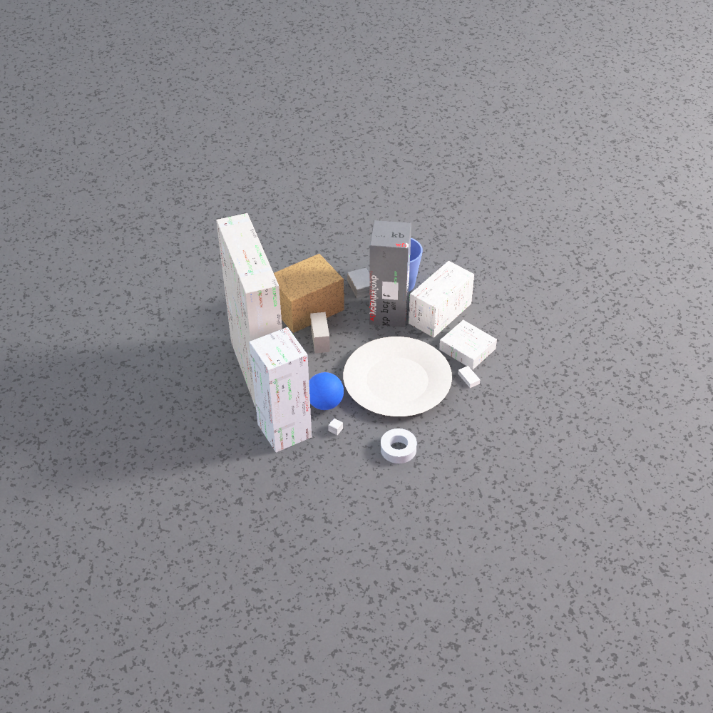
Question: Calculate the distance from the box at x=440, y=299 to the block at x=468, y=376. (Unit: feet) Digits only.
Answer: 0.5

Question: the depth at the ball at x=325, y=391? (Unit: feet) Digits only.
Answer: 6.3

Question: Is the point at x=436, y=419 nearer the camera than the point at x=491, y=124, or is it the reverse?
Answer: point at x=436, y=419

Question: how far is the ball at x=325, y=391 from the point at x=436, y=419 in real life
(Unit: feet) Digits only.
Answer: 0.7

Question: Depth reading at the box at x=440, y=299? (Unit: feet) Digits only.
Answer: 6.7

